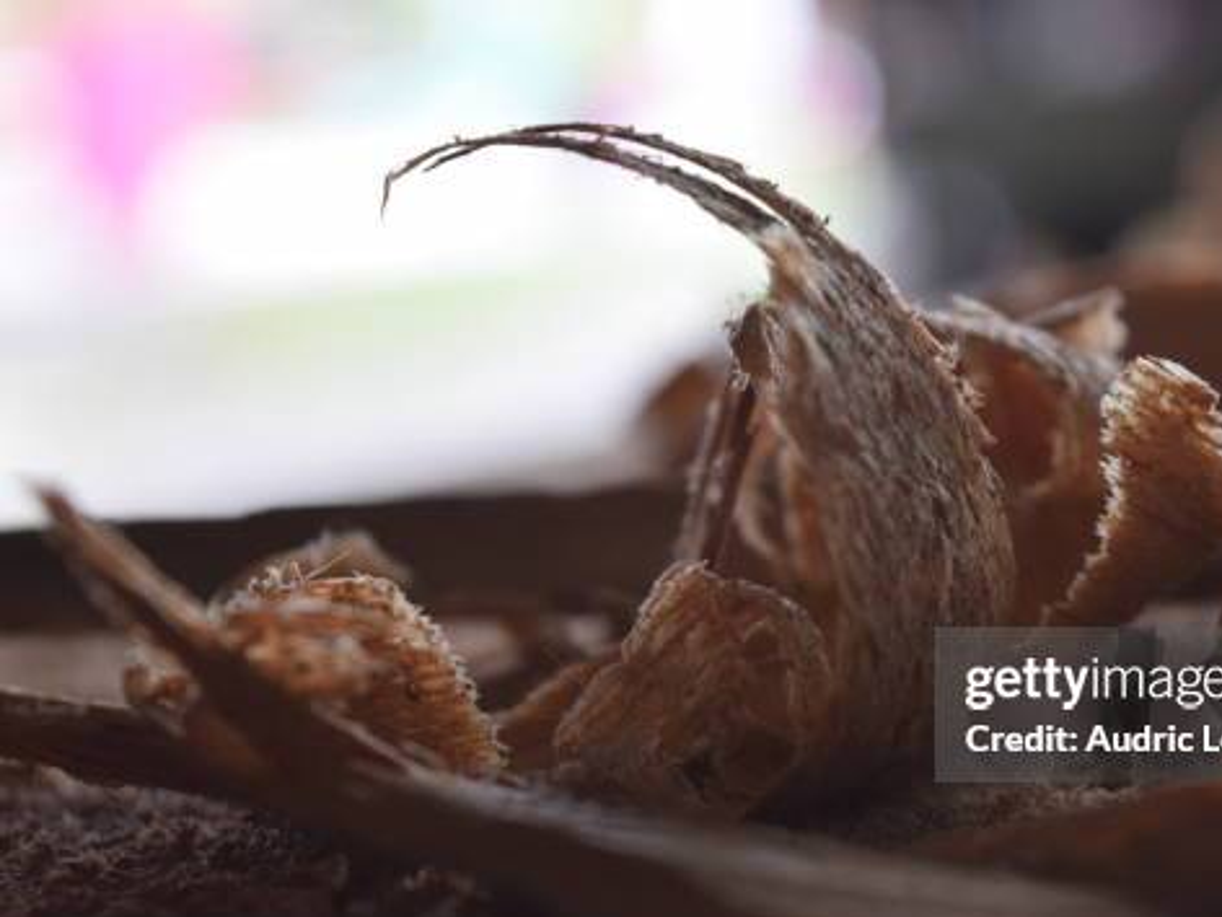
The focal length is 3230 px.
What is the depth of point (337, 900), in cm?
15.6
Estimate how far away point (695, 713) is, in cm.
16.4
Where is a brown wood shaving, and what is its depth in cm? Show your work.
Position in the image: (845, 488)
Edges: (767, 182), (866, 778)
Size in pixels = sqrt((866 - 767)^2 + (778 - 182)^2) = 604 px
Real size ≈ 3.0 cm
Depth = focal length * real size / size in pixels = 3230 * 3.0 / 604 = 16.0 cm
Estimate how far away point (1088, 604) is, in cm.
17.7
